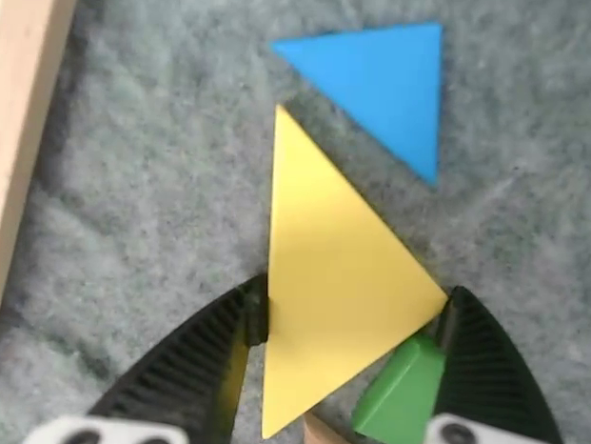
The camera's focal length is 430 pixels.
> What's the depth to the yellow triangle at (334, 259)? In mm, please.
I'd say 223 mm.
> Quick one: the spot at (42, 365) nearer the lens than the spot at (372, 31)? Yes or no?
No
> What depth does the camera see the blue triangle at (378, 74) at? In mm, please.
That's 193 mm.
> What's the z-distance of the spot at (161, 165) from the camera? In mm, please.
Estimated at 220 mm.
